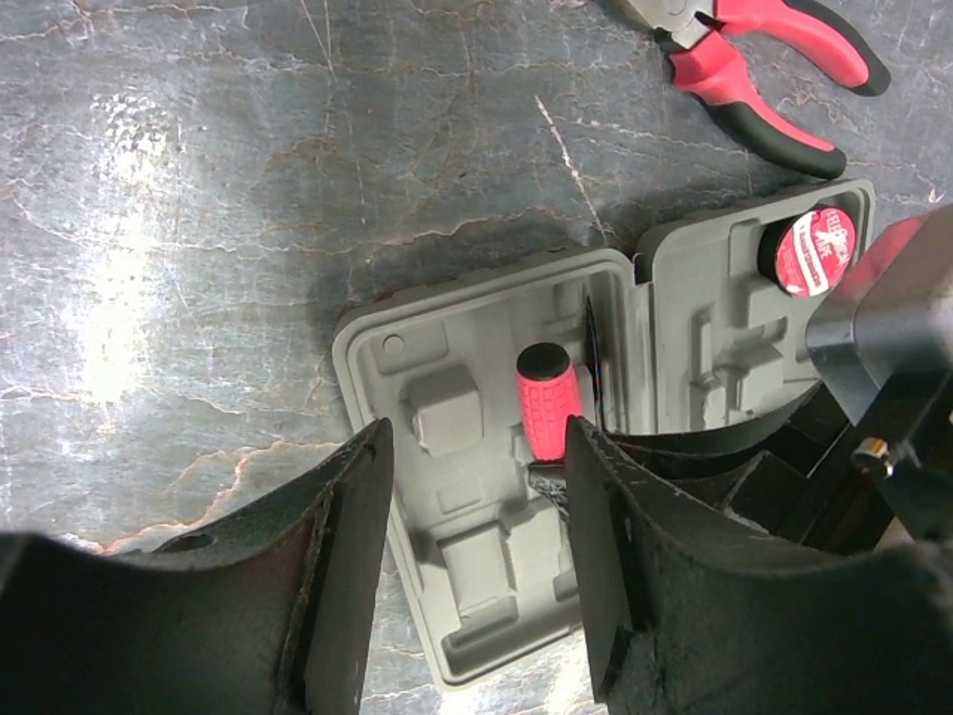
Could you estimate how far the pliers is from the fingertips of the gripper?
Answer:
17.2 cm.
